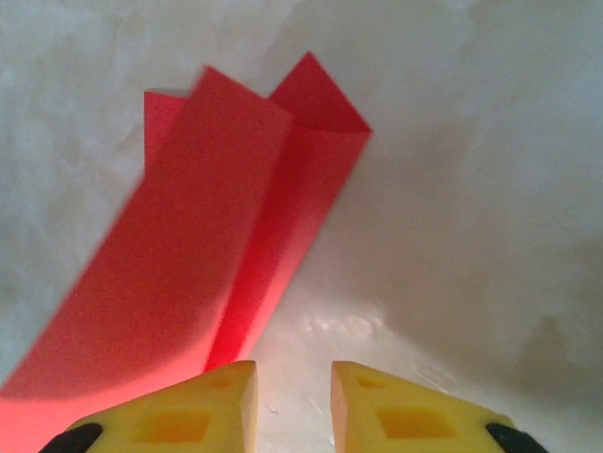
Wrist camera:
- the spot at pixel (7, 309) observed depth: 8 in
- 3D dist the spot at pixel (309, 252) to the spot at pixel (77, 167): 4 in
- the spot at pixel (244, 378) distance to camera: 3 in
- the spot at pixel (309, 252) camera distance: 4 in
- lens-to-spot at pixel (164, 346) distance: 4 in
